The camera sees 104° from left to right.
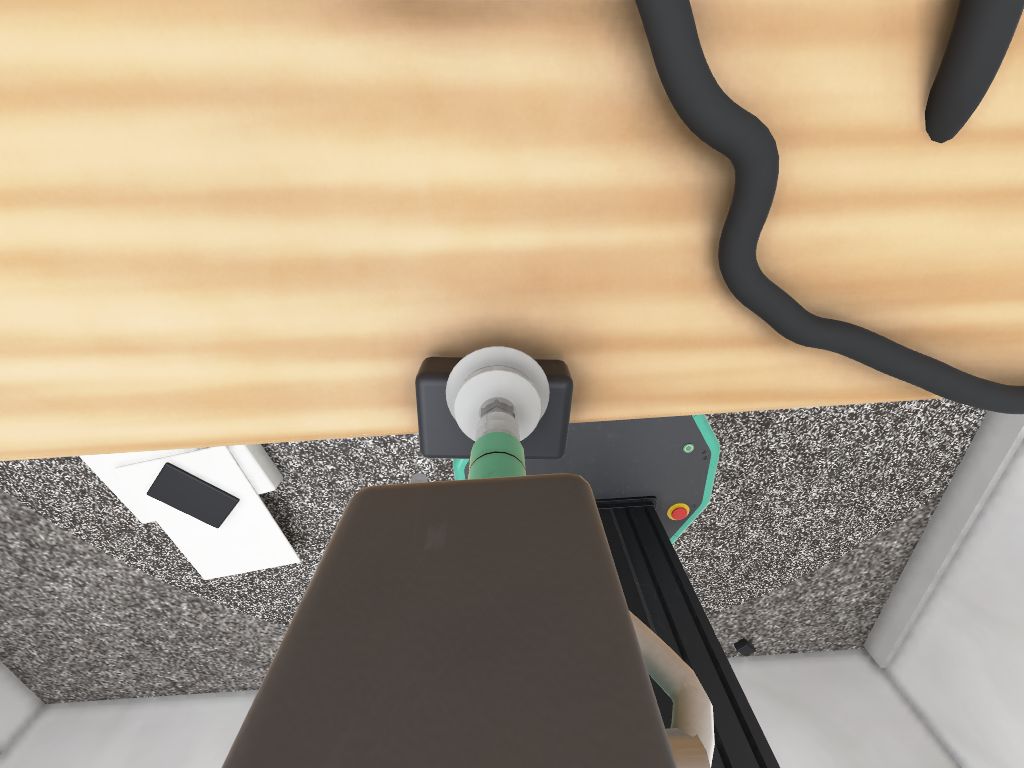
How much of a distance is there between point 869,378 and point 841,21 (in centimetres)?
15.6

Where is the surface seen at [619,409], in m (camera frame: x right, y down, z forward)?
(0.056, 0.013, 0.210)

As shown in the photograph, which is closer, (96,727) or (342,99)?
(342,99)

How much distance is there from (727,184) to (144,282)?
250 mm

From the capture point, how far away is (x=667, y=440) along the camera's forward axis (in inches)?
31.11

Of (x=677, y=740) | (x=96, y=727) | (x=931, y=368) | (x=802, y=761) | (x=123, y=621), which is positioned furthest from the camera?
(x=96, y=727)

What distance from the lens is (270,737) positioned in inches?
1.11

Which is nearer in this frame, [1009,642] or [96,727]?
[1009,642]

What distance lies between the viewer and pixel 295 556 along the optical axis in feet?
3.79

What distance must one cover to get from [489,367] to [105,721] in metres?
2.34

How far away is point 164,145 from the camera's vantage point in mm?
153

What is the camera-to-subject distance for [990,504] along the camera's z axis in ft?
3.64

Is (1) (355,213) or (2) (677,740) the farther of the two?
(1) (355,213)

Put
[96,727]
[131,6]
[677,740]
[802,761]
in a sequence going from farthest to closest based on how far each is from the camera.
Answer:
[96,727] → [802,761] → [131,6] → [677,740]

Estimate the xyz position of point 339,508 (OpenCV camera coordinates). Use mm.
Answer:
(-497, 359, 1162)

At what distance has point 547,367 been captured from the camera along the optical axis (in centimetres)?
18.3

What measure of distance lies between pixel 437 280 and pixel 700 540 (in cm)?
136.3

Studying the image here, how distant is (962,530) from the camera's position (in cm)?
116.7

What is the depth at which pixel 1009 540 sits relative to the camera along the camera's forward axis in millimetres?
1071

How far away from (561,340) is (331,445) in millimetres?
1024

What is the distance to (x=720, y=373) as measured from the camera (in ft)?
0.67

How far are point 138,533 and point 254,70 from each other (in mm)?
1542

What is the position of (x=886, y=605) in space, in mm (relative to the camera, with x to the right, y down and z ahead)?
(1325, 784, 1427)
